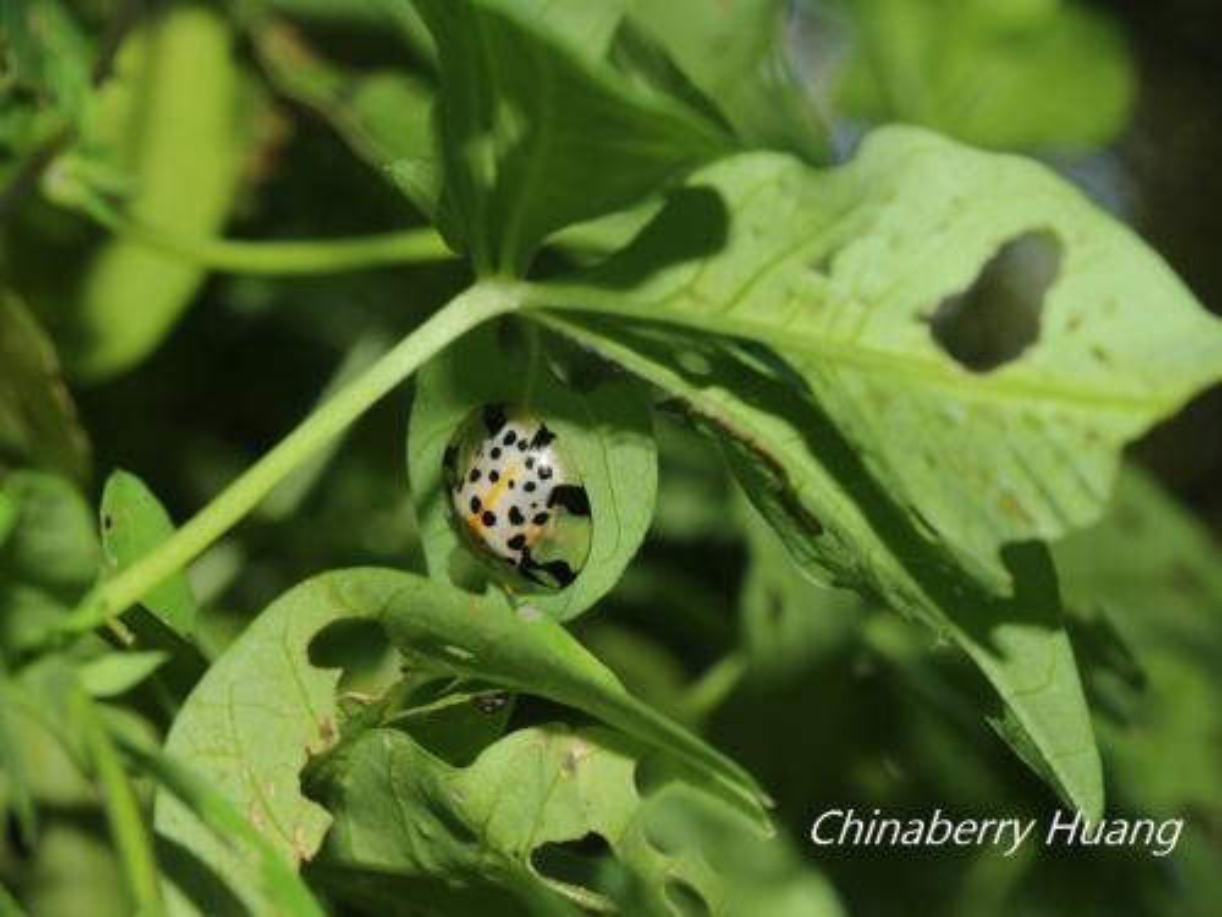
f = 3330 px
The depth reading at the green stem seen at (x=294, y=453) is 16 cm.
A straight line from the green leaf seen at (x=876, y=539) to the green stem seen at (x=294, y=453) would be 3 cm long.
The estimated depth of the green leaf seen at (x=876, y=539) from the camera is 16 cm.
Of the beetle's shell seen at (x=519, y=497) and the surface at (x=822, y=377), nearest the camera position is the surface at (x=822, y=377).
